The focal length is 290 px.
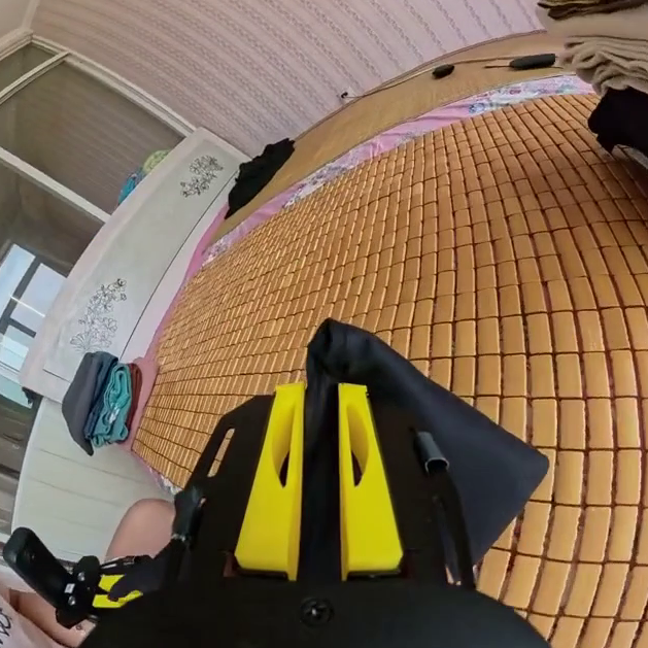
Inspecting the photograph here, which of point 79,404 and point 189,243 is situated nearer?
point 79,404

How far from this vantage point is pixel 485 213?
34.6 cm

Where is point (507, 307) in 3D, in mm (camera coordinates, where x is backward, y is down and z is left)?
(-256, -23, -179)

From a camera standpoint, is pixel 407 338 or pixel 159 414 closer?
pixel 407 338

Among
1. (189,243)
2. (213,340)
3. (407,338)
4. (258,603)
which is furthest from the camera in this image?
(189,243)

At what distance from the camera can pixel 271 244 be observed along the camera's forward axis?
786 mm

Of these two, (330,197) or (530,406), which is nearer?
(530,406)

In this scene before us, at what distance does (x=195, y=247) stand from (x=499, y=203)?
147.8cm

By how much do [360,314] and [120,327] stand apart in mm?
1268

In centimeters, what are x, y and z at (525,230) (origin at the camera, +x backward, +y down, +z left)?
(-28.9, -12.0, -23.2)

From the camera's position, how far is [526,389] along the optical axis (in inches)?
8.05

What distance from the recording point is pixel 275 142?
1.694 metres

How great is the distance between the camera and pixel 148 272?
1.304 meters

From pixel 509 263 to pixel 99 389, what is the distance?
1.033 meters

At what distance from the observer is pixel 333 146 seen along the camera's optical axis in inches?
38.67

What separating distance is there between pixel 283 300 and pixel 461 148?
0.450 m

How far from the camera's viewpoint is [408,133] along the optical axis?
65.6 cm

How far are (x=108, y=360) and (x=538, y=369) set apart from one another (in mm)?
1028

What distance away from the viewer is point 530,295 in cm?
24.5

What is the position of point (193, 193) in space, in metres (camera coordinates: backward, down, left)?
(-1.524, -0.782, 0.737)

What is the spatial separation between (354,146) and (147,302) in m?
1.126

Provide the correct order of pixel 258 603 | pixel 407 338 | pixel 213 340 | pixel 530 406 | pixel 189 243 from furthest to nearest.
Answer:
pixel 189 243
pixel 213 340
pixel 407 338
pixel 530 406
pixel 258 603

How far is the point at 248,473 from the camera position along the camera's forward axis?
0.071 m
